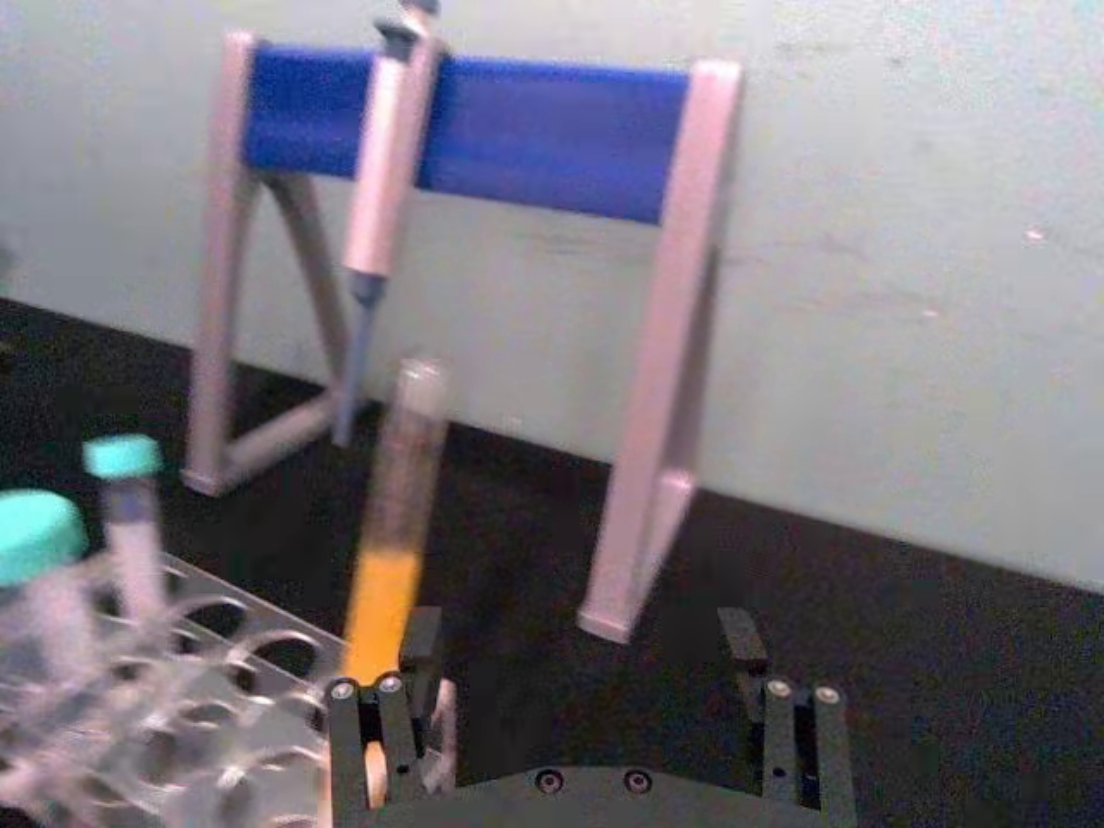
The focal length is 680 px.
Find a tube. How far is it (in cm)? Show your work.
Location: (392, 537)
Edge pixels: (365, 516), (426, 527)
Size in the image = sqrt((426 - 365)^2 + (527 - 516)^2) = 62 px
Actual size ≈ 1.9 cm
Distance from the camera = focal length * actual size / size in the image = 680 * 1.9 / 62 = 20.8 cm
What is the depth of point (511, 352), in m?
0.52
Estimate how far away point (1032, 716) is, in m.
0.33
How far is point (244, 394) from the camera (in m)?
0.57
